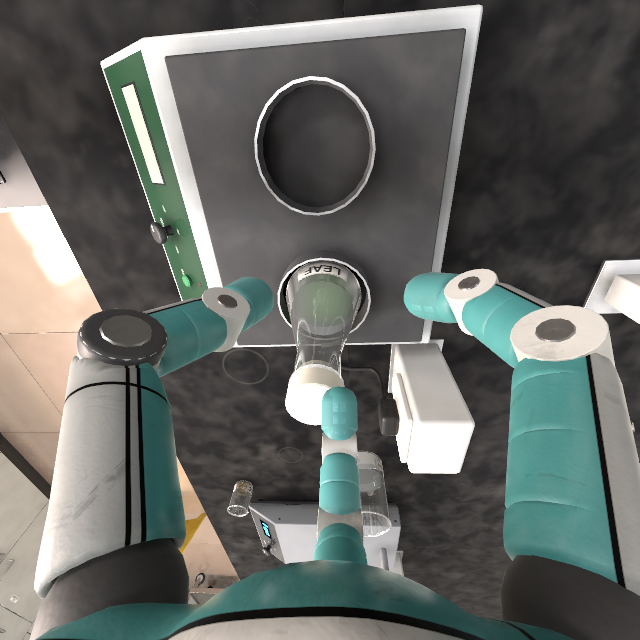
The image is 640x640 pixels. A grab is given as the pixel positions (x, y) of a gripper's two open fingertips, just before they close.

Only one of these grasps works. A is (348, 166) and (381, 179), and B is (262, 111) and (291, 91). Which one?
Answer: A

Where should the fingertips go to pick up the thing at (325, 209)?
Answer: [[264, 85], [288, 117]]

